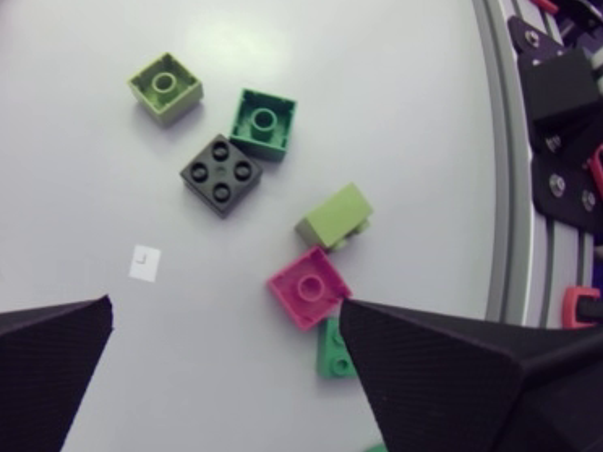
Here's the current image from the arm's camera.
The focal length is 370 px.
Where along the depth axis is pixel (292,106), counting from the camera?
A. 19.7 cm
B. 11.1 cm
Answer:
A.
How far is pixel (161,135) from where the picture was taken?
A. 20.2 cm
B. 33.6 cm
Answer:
A.
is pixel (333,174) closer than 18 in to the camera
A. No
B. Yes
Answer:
B.
